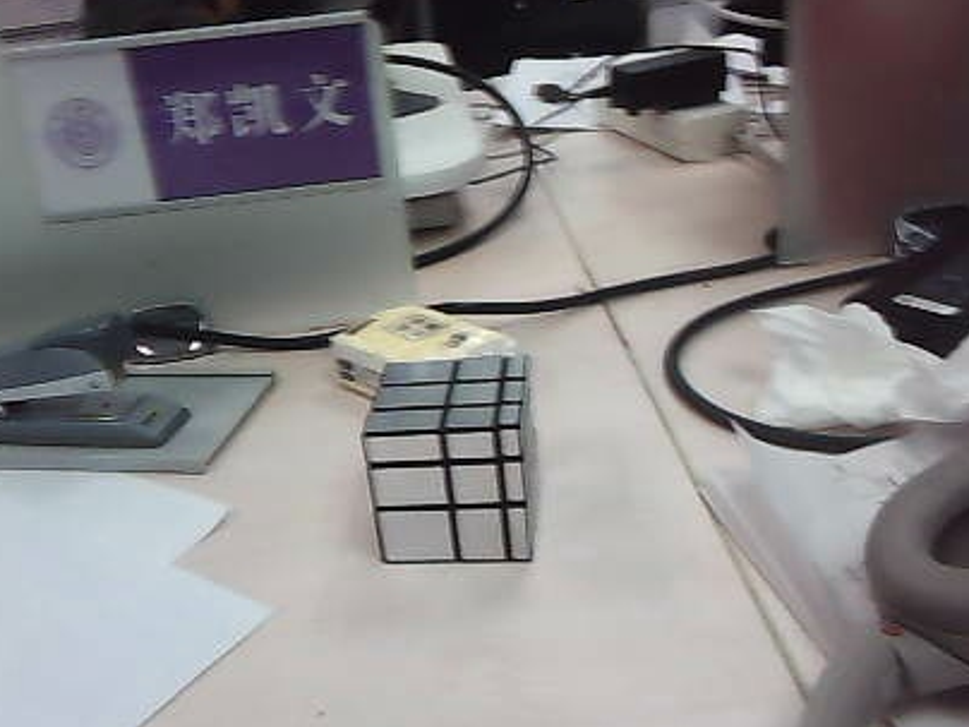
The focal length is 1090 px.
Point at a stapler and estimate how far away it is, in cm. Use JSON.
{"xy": [46, 392], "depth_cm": 51.9}
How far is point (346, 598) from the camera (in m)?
0.40
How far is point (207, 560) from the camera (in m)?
0.43
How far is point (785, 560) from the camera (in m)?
0.38
